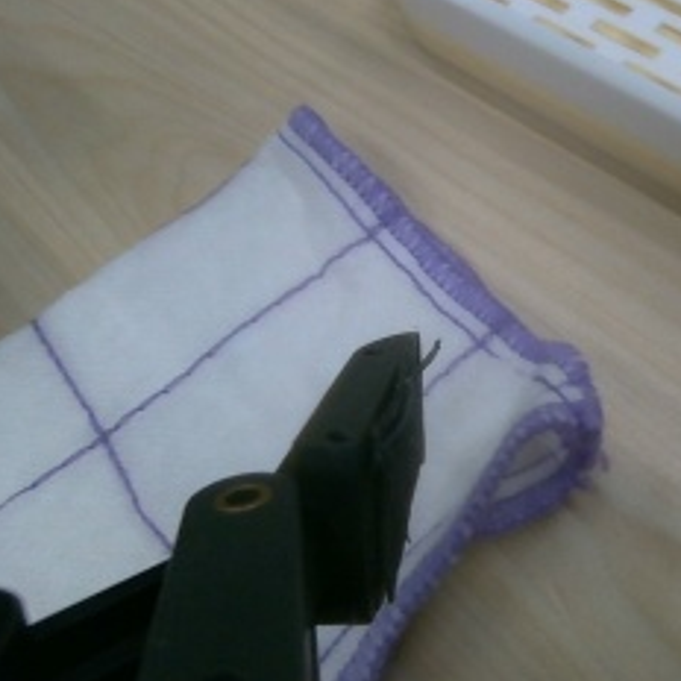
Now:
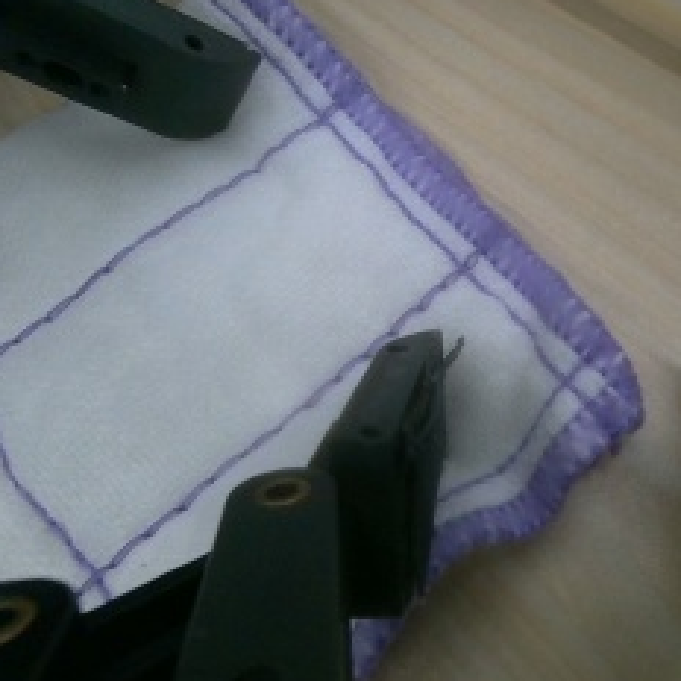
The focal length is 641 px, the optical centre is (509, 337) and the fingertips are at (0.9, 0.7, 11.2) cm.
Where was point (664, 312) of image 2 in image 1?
[633, 380]
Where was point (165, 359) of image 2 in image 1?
[257, 423]
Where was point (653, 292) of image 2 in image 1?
[624, 363]
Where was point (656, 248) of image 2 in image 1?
[626, 329]
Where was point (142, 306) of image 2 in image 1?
[238, 383]
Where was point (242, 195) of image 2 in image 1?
[310, 295]
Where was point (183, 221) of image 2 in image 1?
[266, 316]
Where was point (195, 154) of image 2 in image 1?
[274, 263]
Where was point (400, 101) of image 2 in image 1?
[431, 220]
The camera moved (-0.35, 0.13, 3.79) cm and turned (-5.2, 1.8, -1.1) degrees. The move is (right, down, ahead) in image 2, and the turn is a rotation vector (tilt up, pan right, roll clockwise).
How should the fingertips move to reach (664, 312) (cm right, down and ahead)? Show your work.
In image 1: (633, 380)
Lens distortion: small
Without the rotation = (633, 380) rotated by (5.2, -1.8, 1.1) degrees = (612, 324)
Shift in x = 612 − 664 = -52 px
Pixels from centre = 612 − 509 = 103 px
Depth = (focal length × move right − pixels from centre × move ahead) / shift = (641 × (-0.35) − 103 × 3.79) / (-52) = (-224.35 − 390.37) / (-52) = -614.72 / (-52) = 11.8 cm
Right of the camera = (x − centre x) × depth / focal length = (664 − 509) × 11.8 / 641 = 2.9 cm
Down from the camera = (y − centre y) × depth / focal length = (312 − 337) × 11.8 / 641 = -0.5 cm
Offset = (right, down, depth) − fingertips = (2.9, -0.5, 11.8) − (0.9, 0.7, 11.2) = (2.0, -1.2, 0.6) cm
Is that point where the fingertips would close? maybe
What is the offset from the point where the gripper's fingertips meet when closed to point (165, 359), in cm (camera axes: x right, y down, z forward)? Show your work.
In image 1: (257, 423)
Lens distortion: small
Without the rotation = (257, 423) rotated by (5.2, -1.8, 1.1) degrees = (234, 360)
Shift in x = 234 − 165 = 69 px
Pixels from centre = 234 − 509 = -275 px
Depth = (focal length × move right − pixels from centre × move ahead) / shift = (641 × (-0.35) − (-275) × 3.79) / 69 = (-224.35 − (-1042.25)) / 69 = 817.9 / 69 = 11.9 cm
Right of the camera = (x − centre x) × depth / focal length = (165 − 509) × 11.9 / 641 = -6.4 cm
Down from the camera = (y − centre y) × depth / focal length = (359 − 337) × 11.9 / 641 = 0.4 cm
Offset = (right, down, depth) − fingertips = (-6.4, 0.4, 11.9) − (0.9, 0.7, 11.2) = (-7.3, -0.3, 0.7) cm
Is that point where the fingertips would close? no
